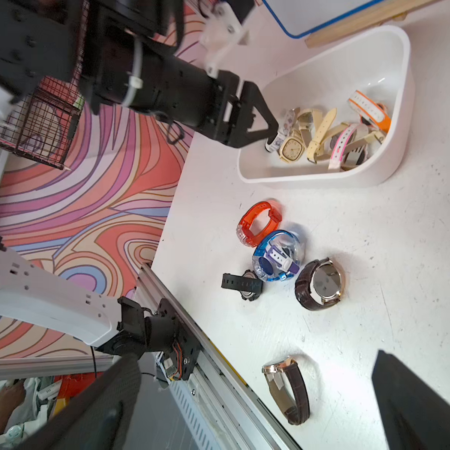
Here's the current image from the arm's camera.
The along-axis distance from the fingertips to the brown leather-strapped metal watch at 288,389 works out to 13 cm.
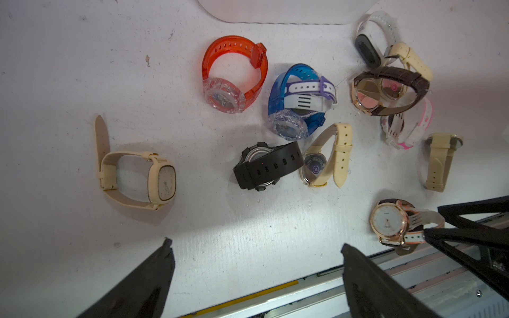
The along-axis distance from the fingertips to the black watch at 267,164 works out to 6 cm.
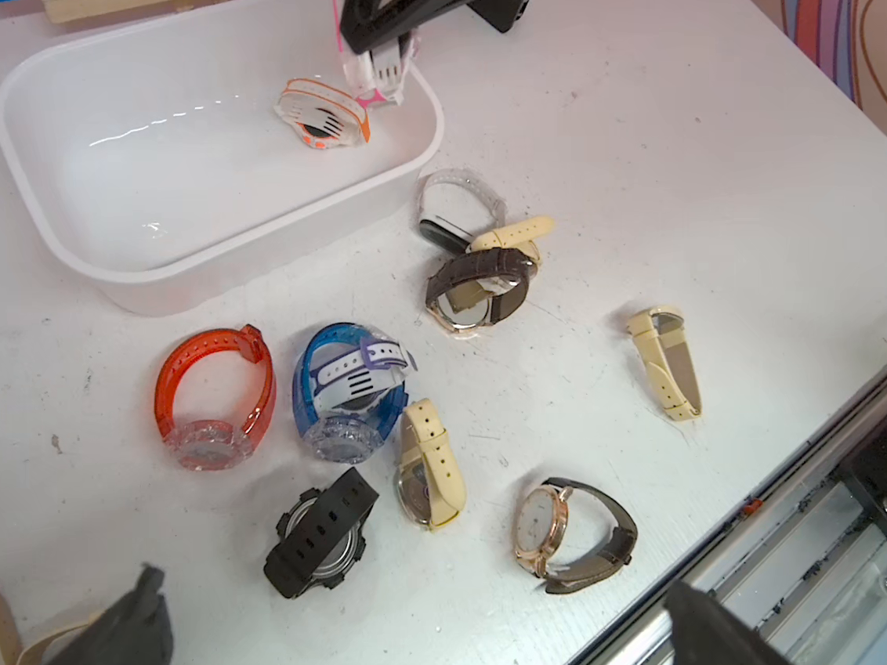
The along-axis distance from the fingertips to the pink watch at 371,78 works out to 21 cm.
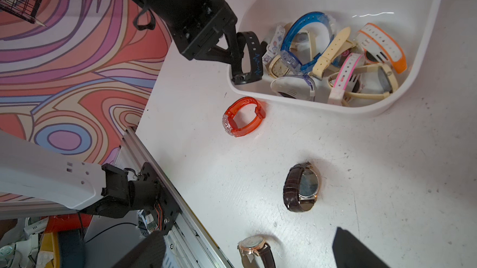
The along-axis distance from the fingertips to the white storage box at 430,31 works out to 13 cm.
